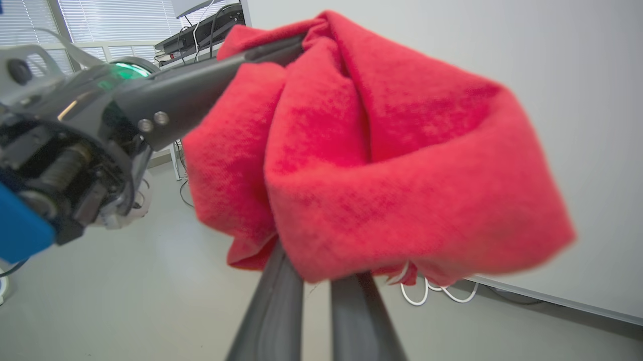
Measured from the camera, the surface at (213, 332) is 66.2 cm away.
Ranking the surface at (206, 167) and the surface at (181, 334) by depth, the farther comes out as the surface at (181, 334).
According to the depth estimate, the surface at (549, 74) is 40.0 cm from the camera.
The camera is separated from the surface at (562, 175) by 44.2 cm.
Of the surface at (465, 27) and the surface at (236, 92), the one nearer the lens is the surface at (236, 92).
